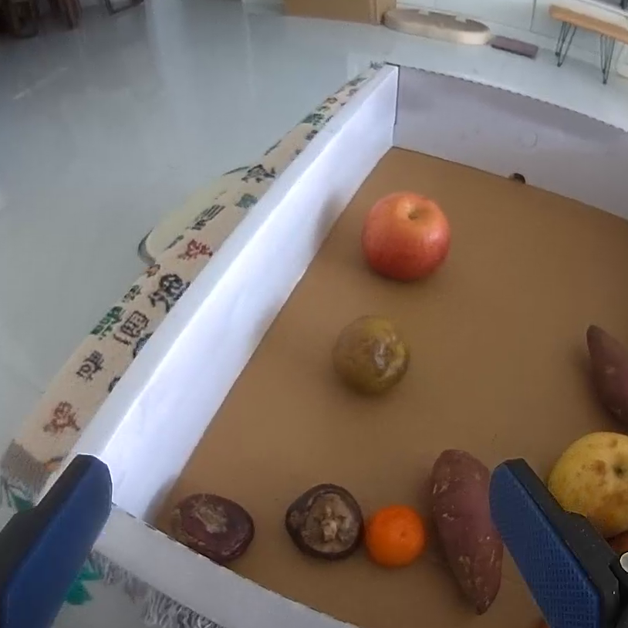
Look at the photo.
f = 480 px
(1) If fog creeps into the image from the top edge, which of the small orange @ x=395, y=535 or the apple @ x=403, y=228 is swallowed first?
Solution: The apple
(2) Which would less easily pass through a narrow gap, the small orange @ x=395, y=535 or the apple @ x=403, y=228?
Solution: The apple
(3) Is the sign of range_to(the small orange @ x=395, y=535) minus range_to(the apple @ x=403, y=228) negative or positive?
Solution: Negative
